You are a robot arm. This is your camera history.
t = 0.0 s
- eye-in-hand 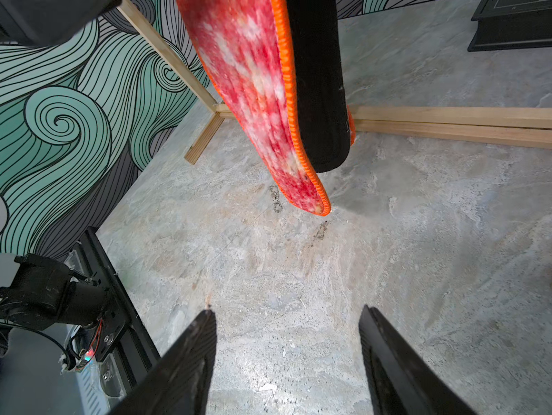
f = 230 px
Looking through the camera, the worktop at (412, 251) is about 24.7 centimeters away.
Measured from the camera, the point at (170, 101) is 74.6 centimeters away.
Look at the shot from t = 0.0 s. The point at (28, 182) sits 58.2 centimeters from the camera.
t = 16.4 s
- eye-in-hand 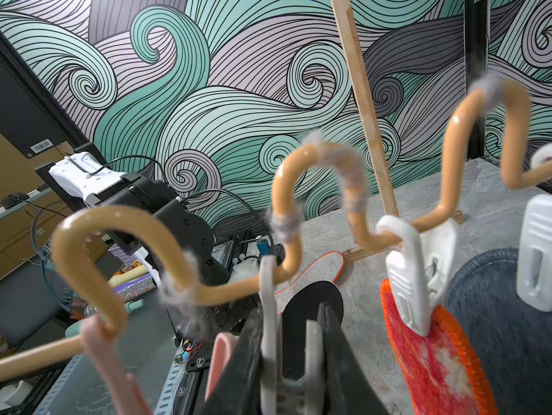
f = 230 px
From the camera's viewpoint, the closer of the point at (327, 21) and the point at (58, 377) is the point at (327, 21).
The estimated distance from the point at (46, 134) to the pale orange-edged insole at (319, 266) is 84.3 centimeters.
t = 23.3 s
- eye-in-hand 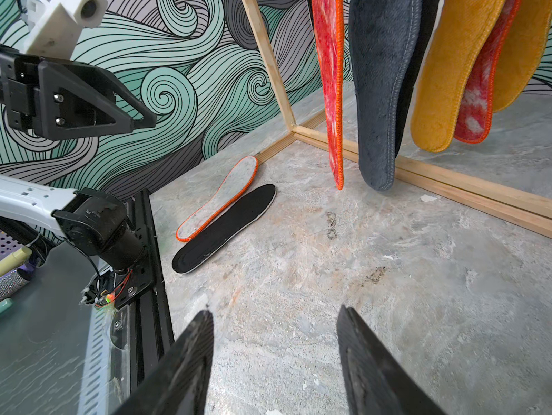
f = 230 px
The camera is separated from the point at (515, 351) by 20.4 centimeters.
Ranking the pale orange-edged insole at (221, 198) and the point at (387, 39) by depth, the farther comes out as the pale orange-edged insole at (221, 198).
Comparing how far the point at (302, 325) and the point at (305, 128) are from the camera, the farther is the point at (305, 128).
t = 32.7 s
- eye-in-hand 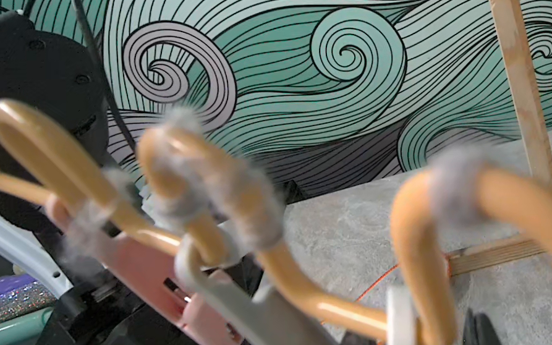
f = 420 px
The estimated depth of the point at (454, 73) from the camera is 58.8 centimeters.
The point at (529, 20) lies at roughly 50.8 centimeters from the camera.
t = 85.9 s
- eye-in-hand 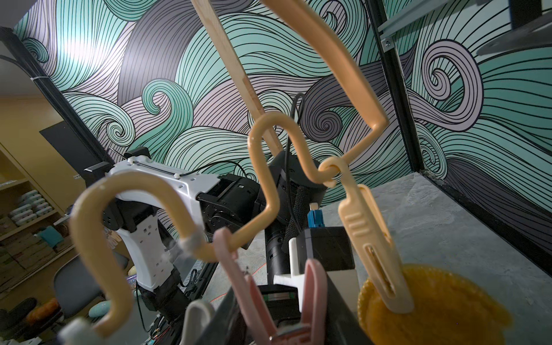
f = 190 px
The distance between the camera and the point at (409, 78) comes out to 53.2 centimeters.
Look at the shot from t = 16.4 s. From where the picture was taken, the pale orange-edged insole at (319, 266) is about 56.8 centimeters away.
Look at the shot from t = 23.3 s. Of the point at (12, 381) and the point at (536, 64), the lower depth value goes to the point at (536, 64).
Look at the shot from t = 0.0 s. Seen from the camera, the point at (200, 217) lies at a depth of 45.3 centimeters.
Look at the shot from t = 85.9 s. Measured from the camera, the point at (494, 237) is 32.4 centimeters away.
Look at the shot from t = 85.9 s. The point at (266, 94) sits 62.7 centimeters from the camera.
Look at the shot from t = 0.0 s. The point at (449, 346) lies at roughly 19.8 centimeters from the camera.
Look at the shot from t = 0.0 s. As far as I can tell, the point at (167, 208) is 52.9 centimeters from the camera.
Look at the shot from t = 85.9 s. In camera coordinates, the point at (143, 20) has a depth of 59.3 centimeters.
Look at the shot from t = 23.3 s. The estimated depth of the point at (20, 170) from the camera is 57.2 centimeters.
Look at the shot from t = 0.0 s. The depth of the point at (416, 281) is 23.2 centimeters.
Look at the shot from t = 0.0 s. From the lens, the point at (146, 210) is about 56.9 centimeters away.
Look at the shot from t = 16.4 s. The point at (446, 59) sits 55.4 centimeters from the camera.
